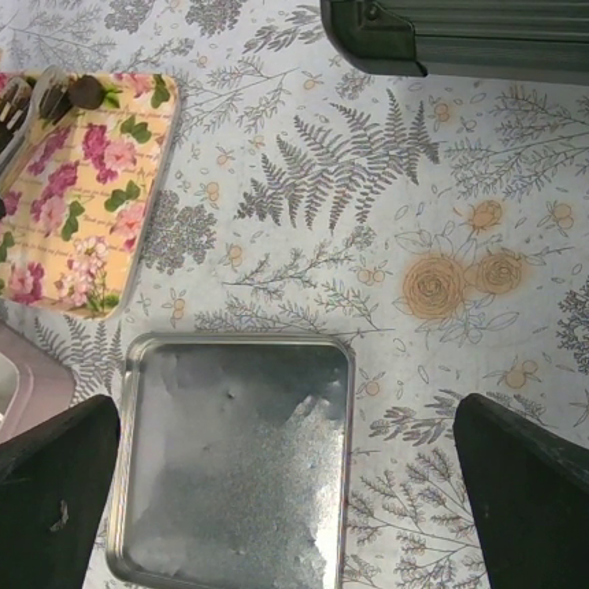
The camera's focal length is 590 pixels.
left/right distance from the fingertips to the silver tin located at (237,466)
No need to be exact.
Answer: Left 36 mm.
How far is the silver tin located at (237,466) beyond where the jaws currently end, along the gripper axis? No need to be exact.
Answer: 118 mm.
